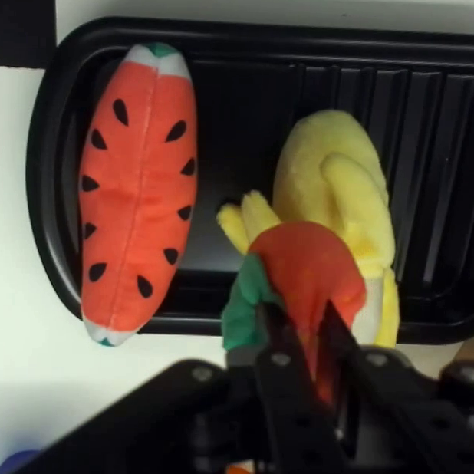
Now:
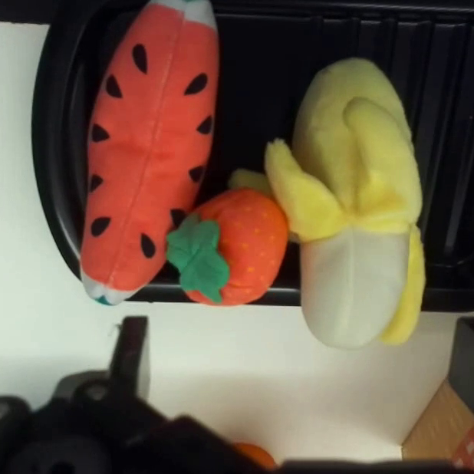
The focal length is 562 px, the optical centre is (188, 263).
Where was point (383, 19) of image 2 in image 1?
[362, 68]
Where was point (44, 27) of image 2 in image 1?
[39, 73]
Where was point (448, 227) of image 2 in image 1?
[425, 264]
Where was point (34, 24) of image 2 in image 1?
[29, 68]
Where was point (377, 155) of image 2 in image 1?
[352, 206]
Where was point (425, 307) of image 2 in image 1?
[401, 342]
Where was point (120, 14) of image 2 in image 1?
[111, 62]
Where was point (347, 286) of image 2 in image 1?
hidden
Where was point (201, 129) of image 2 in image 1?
[185, 171]
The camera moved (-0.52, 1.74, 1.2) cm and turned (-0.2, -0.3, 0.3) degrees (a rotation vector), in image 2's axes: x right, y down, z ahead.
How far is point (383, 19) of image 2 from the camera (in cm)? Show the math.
Match in image 1: (362, 68)
Lens distortion: small
Corrected for the turn = (362, 68) rotated by (0.2, 0.3, -0.3) degrees = (364, 65)
Disparity in y = 65 − 19 = 46 px
Pixels from centre = 65 − 263 = -198 px
Depth = (focal length × move down − pixels from centre × move ahead) / disparity = (562 × 1.74 − (-198) × 1.2) / 46 = (977.88 − (-237.6)) / 46 = 1215.48 / 46 = 26.4 cm
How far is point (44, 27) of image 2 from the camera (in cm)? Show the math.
Match in image 1: (39, 73)
Lens distortion: small
Corrected for the turn = (39, 73) rotated by (0.2, 0.3, -0.3) degrees = (41, 72)
Disparity in y = 72 − 27 = 45 px
Pixels from centre = 72 − 263 = -191 px
Depth = (focal length × move down − pixels from centre × move ahead) / disparity = (562 × 1.74 − (-191) × 1.2) / 45 = (977.88 − (-229.2)) / 45 = 1207.08 / 45 = 26.8 cm
